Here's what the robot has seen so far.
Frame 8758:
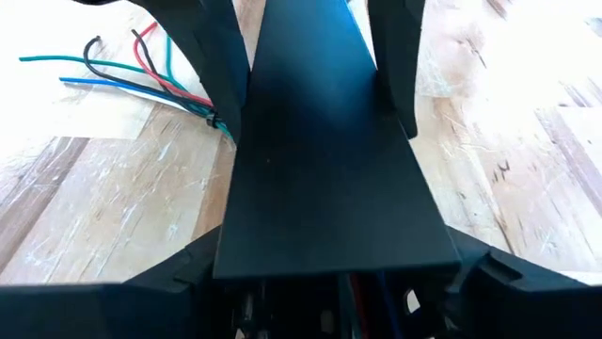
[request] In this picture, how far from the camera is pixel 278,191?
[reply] 0.077 m
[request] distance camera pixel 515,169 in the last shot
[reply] 0.145 m
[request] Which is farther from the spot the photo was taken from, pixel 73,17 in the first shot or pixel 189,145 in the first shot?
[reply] Pixel 73,17 in the first shot
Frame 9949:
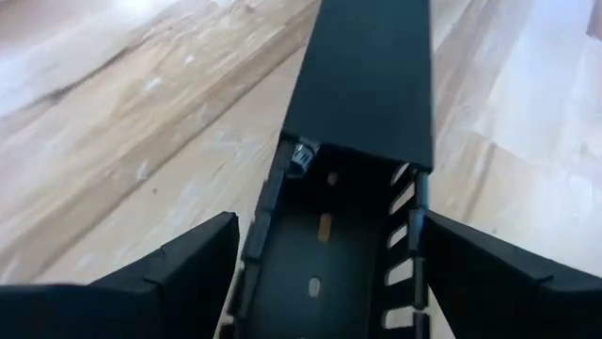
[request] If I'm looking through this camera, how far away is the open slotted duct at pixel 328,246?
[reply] 0.112 m
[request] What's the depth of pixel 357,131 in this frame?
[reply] 0.096 m
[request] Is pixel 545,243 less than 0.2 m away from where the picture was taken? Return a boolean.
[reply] True
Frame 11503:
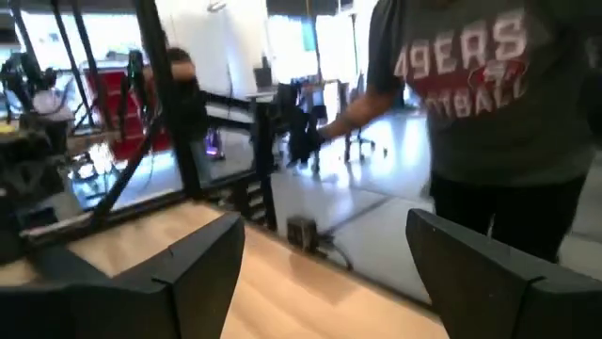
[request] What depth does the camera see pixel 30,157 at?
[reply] 0.518 m
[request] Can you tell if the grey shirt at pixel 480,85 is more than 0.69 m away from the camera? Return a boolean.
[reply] False
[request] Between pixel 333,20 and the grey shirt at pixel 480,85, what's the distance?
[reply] 3.886 m
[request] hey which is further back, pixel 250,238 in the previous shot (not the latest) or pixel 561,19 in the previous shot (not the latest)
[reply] Pixel 561,19 in the previous shot (not the latest)
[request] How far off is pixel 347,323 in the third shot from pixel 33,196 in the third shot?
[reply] 0.538 m
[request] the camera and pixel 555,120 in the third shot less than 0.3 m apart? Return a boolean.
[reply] False
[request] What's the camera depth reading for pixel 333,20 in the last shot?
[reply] 3.928 m
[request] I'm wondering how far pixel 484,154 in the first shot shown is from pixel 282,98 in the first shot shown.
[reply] 0.109 m
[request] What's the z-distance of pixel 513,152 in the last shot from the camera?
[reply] 0.551 m
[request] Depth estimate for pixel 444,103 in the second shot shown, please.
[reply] 0.184 m
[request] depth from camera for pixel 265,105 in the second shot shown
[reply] 0.161 m
